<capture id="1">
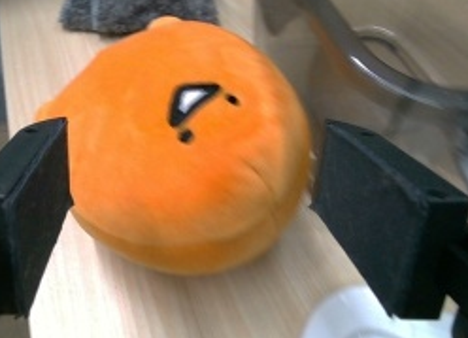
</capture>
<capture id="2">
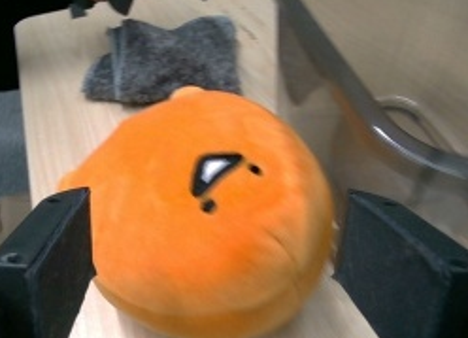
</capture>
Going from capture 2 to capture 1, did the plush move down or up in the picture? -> up
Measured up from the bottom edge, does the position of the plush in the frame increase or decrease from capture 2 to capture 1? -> increase
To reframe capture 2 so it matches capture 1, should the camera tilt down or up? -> down
